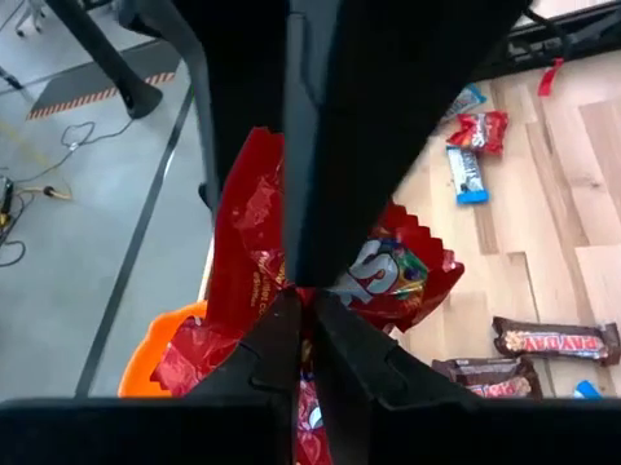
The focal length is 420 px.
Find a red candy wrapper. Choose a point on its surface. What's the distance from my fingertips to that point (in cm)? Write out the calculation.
Where the fingertips would meet: at (306, 309), depth ≈ 11.0 cm
Red candy wrapper: at (480, 134), depth ≈ 51.7 cm
Ahead = object depth - fingertip depth = 51.7 - 11.0 = 40.7 cm
Right of the fingertips ≈ 25.4 cm
Down from the fingertips ≈ -14.5 cm
Straight-line distance = sqrt(ahead^2 + right^2 + down^2) = sqrt(40.7^2 + 25.4^2 + (-14.5)^2) = 50.1 cm
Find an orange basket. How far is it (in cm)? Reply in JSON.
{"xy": [136, 385], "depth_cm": 39.8}
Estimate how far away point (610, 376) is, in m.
0.355
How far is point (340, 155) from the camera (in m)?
0.075
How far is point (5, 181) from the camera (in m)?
2.773
